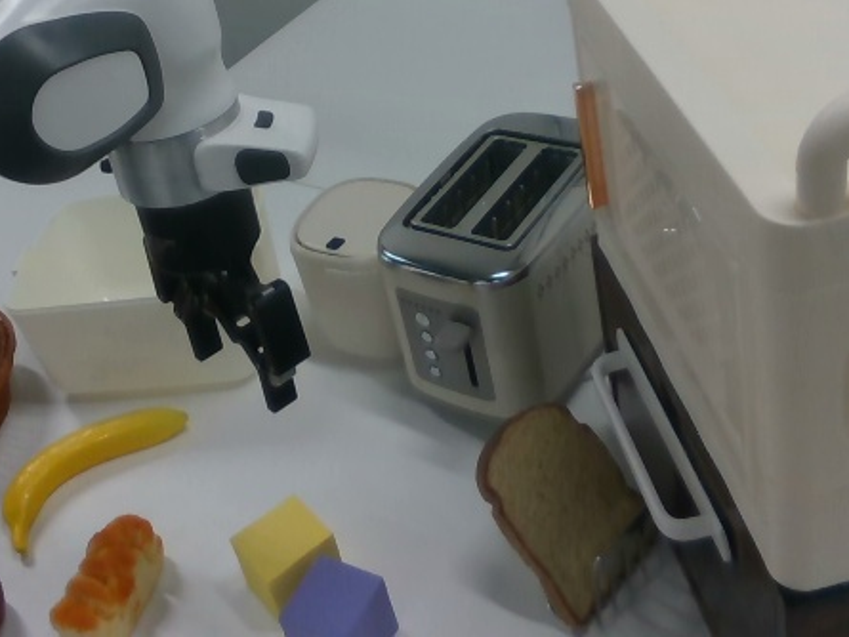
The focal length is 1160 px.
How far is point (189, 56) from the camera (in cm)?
66.6
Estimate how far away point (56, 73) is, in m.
0.593
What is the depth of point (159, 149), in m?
0.683
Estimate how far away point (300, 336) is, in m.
0.744
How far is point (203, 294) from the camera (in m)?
0.760
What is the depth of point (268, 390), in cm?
77.1
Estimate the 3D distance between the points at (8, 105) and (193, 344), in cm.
30.3
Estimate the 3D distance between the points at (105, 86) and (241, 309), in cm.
20.3
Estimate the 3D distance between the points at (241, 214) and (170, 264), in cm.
5.5
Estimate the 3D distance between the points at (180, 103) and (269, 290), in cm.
13.5
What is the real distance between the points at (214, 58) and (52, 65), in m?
0.121
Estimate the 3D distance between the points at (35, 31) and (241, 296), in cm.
23.0
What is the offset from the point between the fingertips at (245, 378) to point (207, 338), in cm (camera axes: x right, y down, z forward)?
-3.0, -2.5, 2.5
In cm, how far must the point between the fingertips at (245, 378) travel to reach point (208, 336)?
4.6
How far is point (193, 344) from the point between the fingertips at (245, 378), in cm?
4.8
